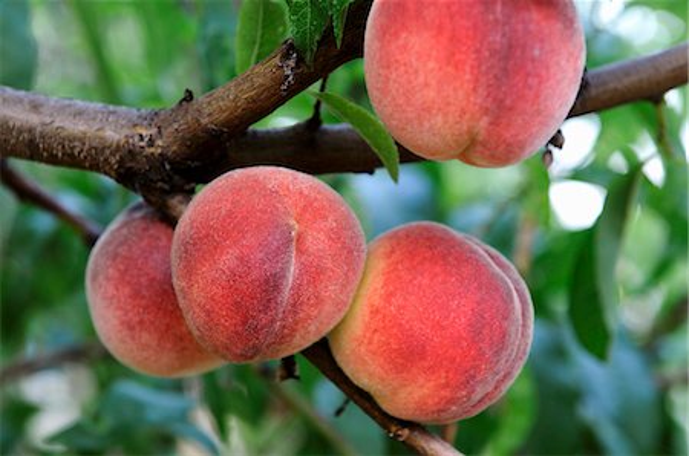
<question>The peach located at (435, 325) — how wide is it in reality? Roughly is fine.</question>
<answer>About 68 millimeters</answer>
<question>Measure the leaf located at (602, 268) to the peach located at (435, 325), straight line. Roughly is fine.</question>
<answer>About 166 millimeters</answer>
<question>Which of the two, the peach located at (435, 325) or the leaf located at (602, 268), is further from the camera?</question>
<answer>The leaf</answer>
